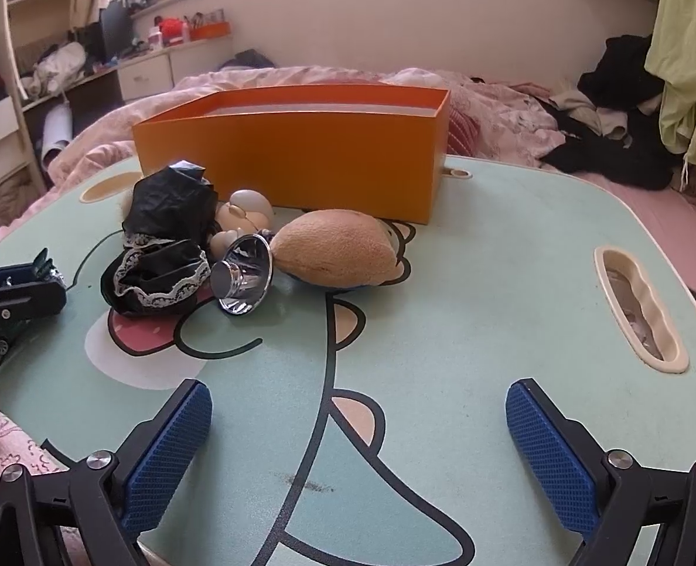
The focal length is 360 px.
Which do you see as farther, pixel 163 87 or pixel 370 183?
pixel 163 87

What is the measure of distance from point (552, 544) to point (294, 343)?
124mm

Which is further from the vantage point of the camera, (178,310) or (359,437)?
(178,310)

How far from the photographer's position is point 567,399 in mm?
115

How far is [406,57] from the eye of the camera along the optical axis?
108.9 cm

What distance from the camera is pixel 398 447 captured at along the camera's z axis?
108mm

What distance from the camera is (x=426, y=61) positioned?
1087mm

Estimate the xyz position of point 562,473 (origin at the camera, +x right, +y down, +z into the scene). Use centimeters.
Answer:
(5.5, 4.8, 7.0)

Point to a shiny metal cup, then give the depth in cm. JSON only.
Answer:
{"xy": [243, 276], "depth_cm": 15.7}

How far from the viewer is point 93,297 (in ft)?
0.576

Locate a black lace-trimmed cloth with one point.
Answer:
(163, 245)

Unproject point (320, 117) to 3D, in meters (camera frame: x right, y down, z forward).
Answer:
(-0.016, -0.099, 0.199)

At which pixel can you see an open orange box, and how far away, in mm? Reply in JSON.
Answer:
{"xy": [298, 156], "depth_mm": 221}

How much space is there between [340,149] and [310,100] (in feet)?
0.518

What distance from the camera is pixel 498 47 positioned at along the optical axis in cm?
99.5

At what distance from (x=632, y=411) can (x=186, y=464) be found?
16.2 centimetres

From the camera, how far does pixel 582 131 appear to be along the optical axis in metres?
0.742

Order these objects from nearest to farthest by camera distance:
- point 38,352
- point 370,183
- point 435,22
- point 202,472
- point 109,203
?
point 202,472 < point 38,352 < point 370,183 < point 109,203 < point 435,22

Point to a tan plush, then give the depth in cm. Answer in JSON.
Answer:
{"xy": [336, 249], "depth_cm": 15.4}

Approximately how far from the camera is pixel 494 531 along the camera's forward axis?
81mm
